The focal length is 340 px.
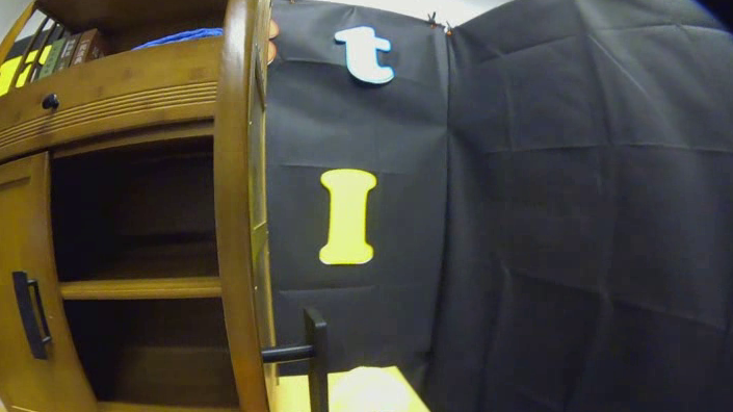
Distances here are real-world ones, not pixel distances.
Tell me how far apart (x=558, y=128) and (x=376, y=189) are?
0.54 metres

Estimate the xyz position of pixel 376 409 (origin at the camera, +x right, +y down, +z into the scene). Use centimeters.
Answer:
(1.8, 25.9, 31.3)

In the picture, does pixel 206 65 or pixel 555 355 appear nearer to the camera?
pixel 206 65

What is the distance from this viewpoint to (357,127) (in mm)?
944

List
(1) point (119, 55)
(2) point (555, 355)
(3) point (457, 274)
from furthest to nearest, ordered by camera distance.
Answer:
(3) point (457, 274)
(2) point (555, 355)
(1) point (119, 55)

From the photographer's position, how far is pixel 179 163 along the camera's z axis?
0.65 m

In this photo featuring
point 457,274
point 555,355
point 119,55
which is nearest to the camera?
point 119,55

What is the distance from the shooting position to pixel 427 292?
3.000 feet

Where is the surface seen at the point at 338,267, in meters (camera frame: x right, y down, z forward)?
(-0.071, 0.178, 0.829)

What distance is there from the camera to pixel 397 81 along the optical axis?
1.06m

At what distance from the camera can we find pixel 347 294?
2.708ft

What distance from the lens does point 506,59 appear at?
918mm

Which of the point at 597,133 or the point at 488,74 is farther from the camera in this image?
the point at 488,74

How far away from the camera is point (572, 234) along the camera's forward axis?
689mm

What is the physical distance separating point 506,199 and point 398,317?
48.4 centimetres

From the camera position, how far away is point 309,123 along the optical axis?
896mm

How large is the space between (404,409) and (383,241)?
1.908 feet

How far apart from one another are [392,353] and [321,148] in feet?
2.21

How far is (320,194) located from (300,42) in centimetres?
60.3

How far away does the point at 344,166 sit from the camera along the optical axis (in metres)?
0.89

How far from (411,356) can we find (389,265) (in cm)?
31.5

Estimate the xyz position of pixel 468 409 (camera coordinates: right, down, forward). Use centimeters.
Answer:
(33.2, 67.1, 79.5)
